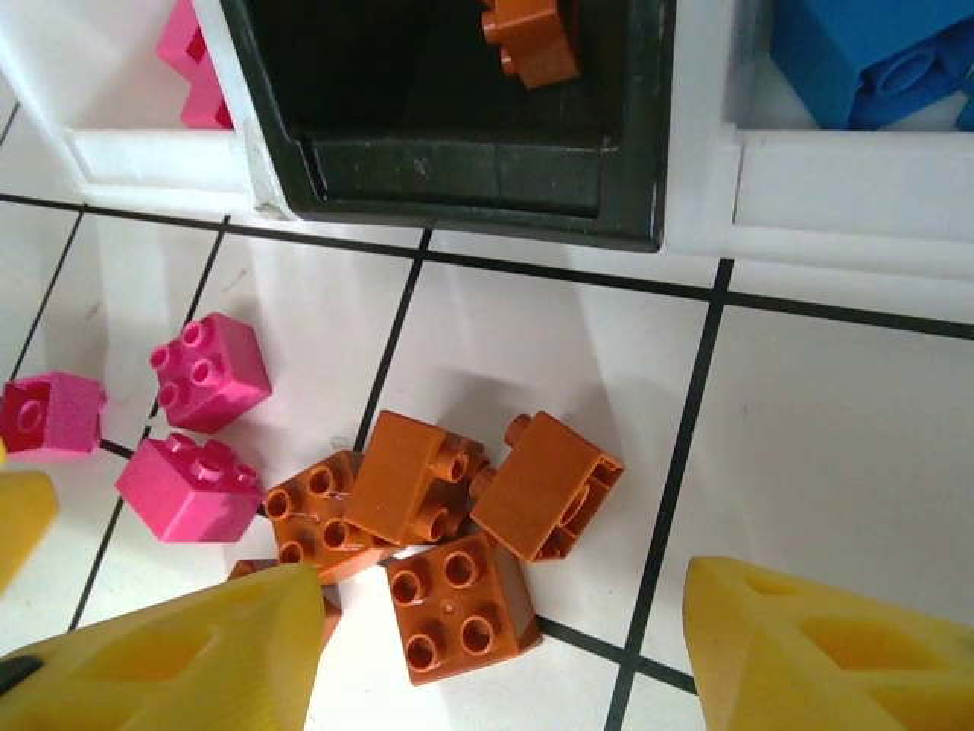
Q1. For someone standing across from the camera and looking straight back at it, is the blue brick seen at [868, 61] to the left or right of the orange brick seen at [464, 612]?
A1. left

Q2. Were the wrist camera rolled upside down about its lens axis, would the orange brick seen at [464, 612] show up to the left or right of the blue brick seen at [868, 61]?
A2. right

